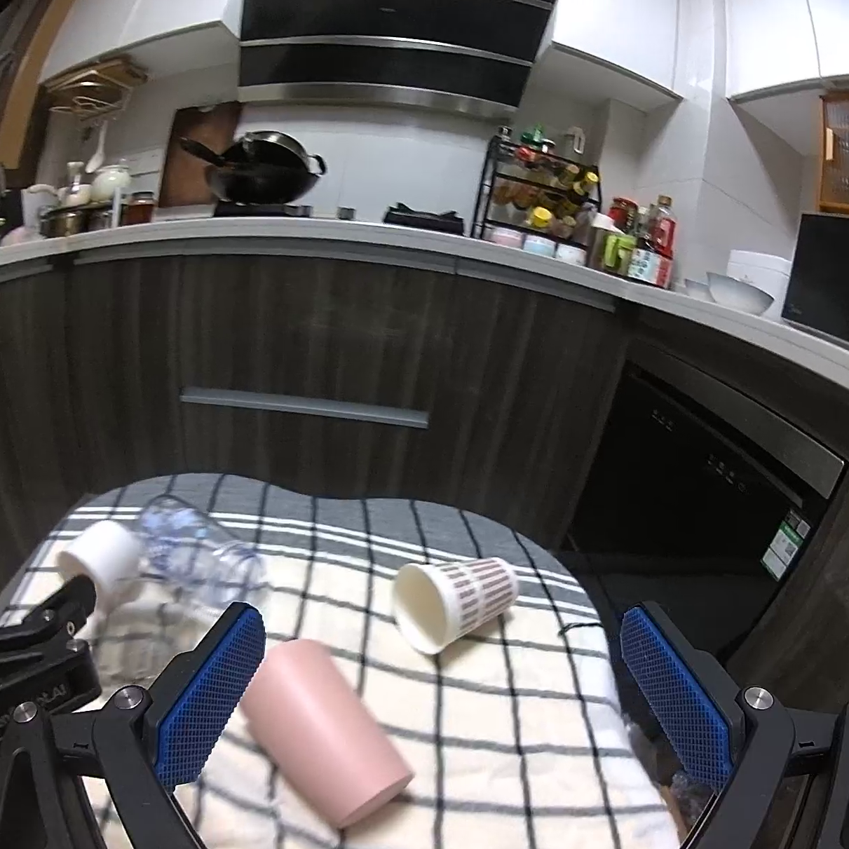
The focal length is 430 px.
**Question:** On which side should I place a label so it stays clear of the wok, right or left?
**Answer:** right

**Question:** If the paper cup @ x=454, y=603 drifted to the right in the image and the wok didn't move, would the two get closer horizontally?
**Answer:** no

